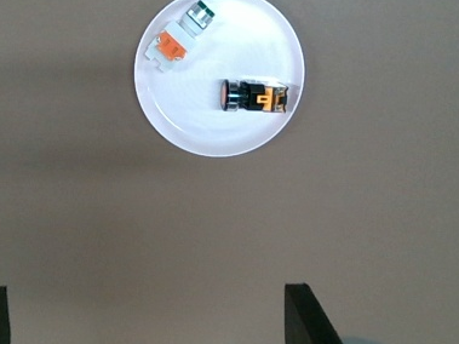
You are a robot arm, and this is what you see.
How far do I shift left or right to line up with the plate located at <251, 43>? Round it. Something like 10 cm right.
How far should the end effector advance along its axis to be level with the plate located at <251, 43>? Round it. 37 cm more.
